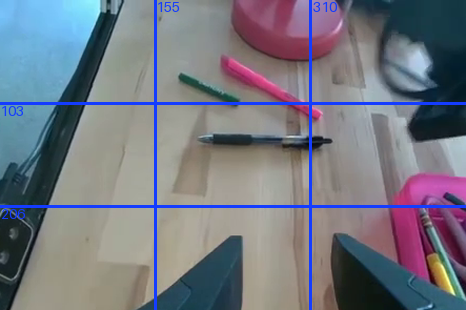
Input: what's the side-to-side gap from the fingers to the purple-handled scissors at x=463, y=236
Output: Right by 18.8 centimetres
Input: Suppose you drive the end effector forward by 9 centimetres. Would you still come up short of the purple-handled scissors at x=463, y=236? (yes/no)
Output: Yes
